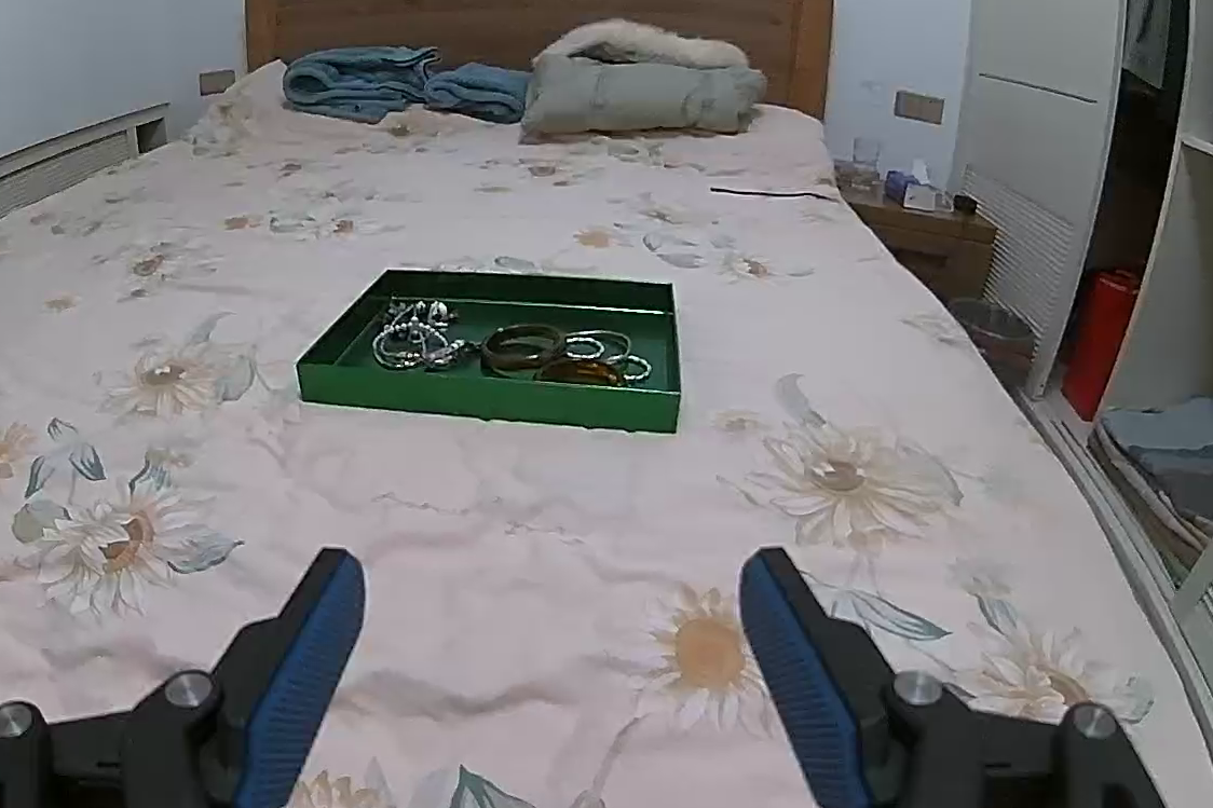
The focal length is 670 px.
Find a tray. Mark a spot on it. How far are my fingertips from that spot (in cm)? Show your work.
Where the fingertips would meet: at (559, 560), depth: about 12.9 cm
Tray: at (337, 374), depth: about 49.5 cm
Ahead = object depth - fingertip depth = 49.5 - 12.9 = 36.6 cm
Right of the fingertips: about -16.9 cm
Down from the fingertips: about -3.8 cm
Distance = sqrt(ahead^2 + right^2 + down^2) = sqrt(36.6^2 + (-16.9)^2 + (-3.8)^2) = 40.5 cm
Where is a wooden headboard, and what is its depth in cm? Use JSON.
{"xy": [499, 14], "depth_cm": 173.9}
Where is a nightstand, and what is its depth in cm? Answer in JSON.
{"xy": [942, 247], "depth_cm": 150.0}
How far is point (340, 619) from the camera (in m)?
0.097
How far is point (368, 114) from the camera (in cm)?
157.6
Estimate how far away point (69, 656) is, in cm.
27.1
